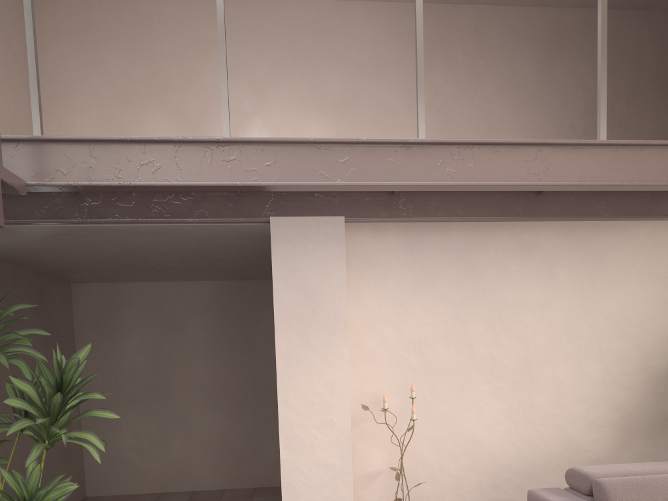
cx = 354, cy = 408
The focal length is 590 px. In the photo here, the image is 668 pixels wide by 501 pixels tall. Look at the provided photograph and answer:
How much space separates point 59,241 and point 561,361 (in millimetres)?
3137

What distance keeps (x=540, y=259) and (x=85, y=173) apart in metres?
2.46

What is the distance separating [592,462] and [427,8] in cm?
411

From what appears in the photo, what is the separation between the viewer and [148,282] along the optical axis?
5.58 metres

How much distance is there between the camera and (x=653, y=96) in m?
5.35

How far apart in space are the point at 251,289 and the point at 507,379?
3.03 m

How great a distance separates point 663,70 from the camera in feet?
17.5

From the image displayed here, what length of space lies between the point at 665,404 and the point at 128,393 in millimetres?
4539

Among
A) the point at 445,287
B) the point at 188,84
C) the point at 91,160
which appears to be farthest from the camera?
the point at 188,84

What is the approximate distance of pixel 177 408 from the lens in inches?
225

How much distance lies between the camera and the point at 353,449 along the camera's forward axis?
3.48 meters

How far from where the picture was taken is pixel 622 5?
5.19 meters

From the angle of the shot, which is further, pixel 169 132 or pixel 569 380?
pixel 169 132

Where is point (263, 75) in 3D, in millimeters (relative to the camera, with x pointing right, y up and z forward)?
(-758, 2796, 4972)

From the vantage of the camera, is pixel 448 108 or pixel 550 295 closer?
pixel 550 295

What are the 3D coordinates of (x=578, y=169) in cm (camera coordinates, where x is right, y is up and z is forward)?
(105, 112, 277)

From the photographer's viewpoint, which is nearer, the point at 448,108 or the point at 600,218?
the point at 600,218

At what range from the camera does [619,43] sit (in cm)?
528

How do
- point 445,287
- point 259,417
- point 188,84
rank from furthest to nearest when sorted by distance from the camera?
point 259,417
point 188,84
point 445,287

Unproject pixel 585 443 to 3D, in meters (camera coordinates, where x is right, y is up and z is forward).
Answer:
(1.42, -0.21, 3.64)

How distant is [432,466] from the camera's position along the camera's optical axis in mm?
3546

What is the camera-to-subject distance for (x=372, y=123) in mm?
5101

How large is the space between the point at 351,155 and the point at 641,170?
138 cm
